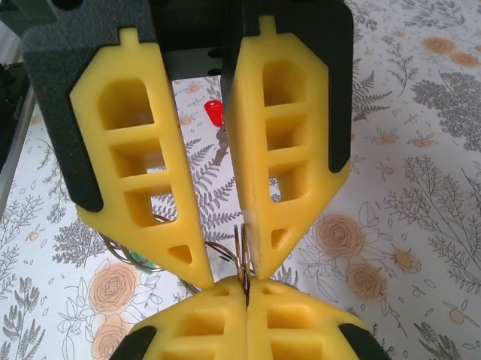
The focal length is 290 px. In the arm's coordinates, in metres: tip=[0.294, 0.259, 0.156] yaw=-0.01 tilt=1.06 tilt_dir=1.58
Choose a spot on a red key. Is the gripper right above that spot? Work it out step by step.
Red key: pixel (214, 108)
Spot straight below the gripper: (246, 291)
Offset right in the image ≈ -0.036 m
Offset up in the image ≈ 0.248 m
Image right, in the arm's axes = (cos(yaw), sin(yaw)) = (cos(-0.01), sin(-0.01)) = (1.000, -0.010)
Image up, in the arm's axes = (-sin(yaw), cos(yaw)) = (0.010, 1.000)
Move = offset right · image right + offset up · image up = -0.036 · (1.000, -0.010) + 0.248 · (0.010, 1.000) = (-0.034, 0.248) m
Goal = tip + move = (0.294, 0.259) + (-0.034, 0.248) = (0.260, 0.507) m
Distance to move = √((-0.034)² + 0.248²) = 0.250 m
Lined up (within 0.02 m)? 0.250 ≥ 0.02, so no
